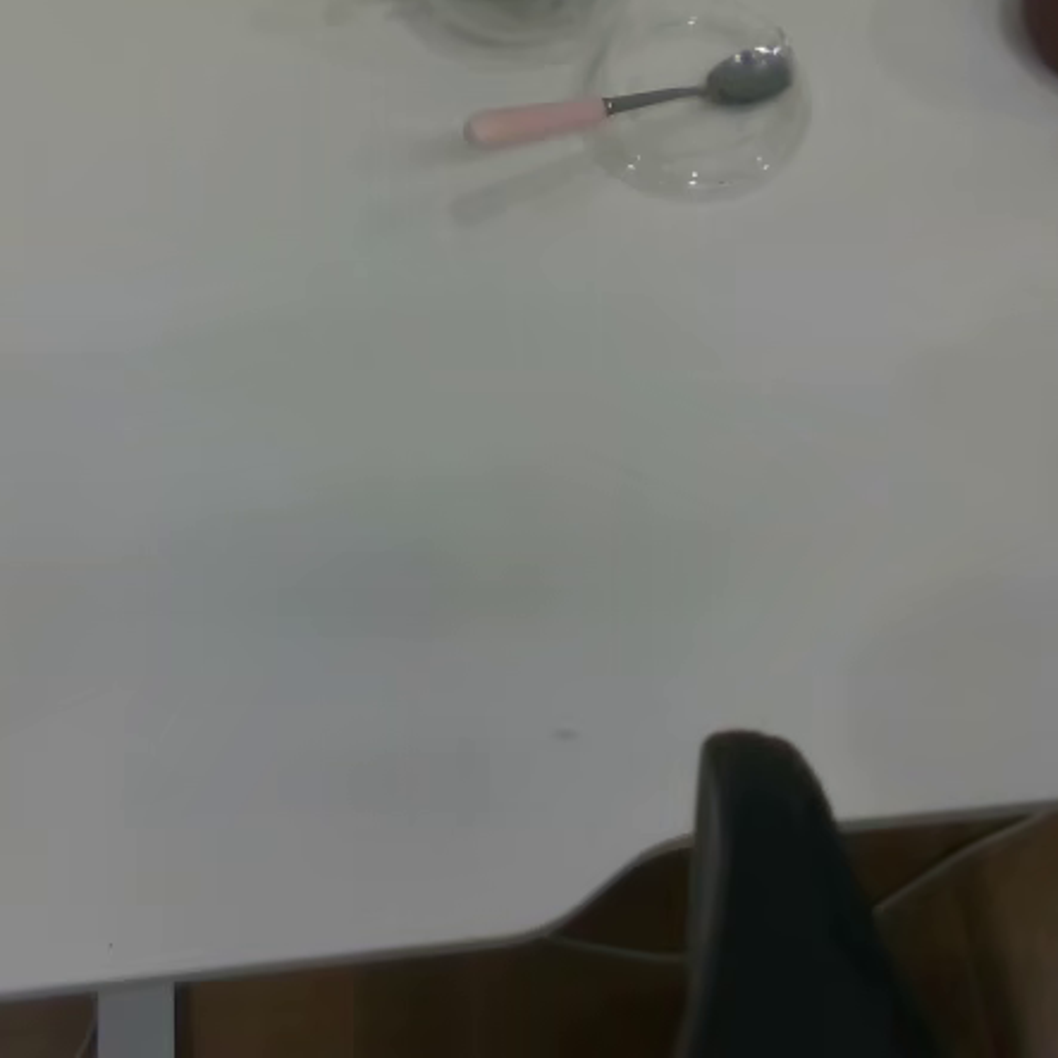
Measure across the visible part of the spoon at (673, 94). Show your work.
Physical size ≈ 13.2 cm
Edges: (471, 143), (791, 66)
Size in pixels = √((791 - 471)² + (143 - 66)²) = 329 px
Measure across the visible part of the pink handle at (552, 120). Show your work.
Physical size ≈ 5.7 cm
Edges: (464, 132), (606, 114)
Size in pixels = √((606 - 464)² + (132 - 114)²) = 143 px
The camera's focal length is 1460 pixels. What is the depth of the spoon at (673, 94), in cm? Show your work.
Depth = focal length · physical size / size in pixels = 1460 · 13.2 / 329 = 58.6 cm
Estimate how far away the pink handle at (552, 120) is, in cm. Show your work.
Depth = focal length · physical size / size in pixels = 1460 · 5.7 / 143 = 58.2 cm
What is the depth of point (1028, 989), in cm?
112.7
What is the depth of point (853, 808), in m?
0.468
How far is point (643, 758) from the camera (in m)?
0.474
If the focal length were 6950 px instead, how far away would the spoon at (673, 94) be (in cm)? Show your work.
Depth = focal length · physical size / size in pixels = 6950 · 13.2 / 329 = 278.8 cm
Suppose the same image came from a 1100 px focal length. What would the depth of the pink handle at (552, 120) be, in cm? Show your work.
Depth = focal length · physical size / size in pixels = 1100 · 5.7 / 143 = 43.8 cm
